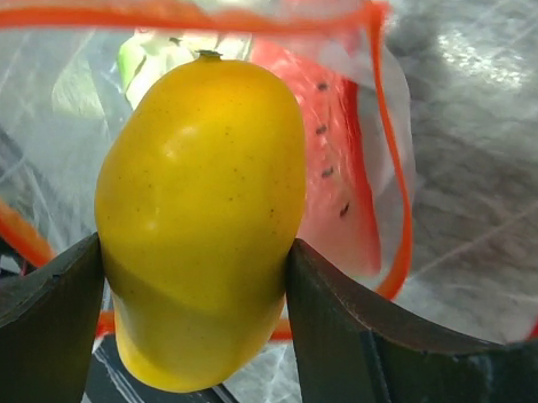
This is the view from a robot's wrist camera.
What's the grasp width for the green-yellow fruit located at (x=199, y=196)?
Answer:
Roughly 5.5 cm.
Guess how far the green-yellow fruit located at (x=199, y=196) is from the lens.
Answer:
Around 10.9 cm.
